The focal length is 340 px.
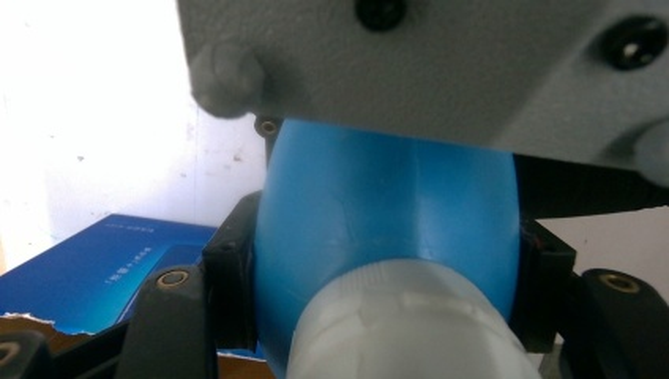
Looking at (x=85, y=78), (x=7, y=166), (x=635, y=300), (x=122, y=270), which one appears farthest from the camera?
(x=7, y=166)

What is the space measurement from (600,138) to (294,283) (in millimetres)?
56

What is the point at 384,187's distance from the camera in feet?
0.22

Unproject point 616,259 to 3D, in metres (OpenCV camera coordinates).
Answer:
(0.313, 0.077, 0.378)

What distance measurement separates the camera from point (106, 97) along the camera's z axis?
1.042 ft

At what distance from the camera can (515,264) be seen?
0.251 ft

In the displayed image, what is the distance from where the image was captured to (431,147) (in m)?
0.07

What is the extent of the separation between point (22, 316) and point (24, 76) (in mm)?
230

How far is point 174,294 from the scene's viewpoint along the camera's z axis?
0.07 m

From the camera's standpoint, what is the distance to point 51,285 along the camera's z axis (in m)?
0.24

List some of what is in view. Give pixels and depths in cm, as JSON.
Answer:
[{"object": "blue bottle", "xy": [379, 206], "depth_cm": 6.7}]

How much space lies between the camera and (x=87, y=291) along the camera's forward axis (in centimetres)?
23.6

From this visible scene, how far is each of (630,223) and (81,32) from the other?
22.38 inches

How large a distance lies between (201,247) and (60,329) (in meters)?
0.12

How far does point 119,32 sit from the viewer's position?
0.30 meters

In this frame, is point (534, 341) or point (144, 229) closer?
point (534, 341)

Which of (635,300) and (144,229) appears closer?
(635,300)

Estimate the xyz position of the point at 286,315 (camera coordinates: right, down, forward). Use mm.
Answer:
(-10, 26, 72)
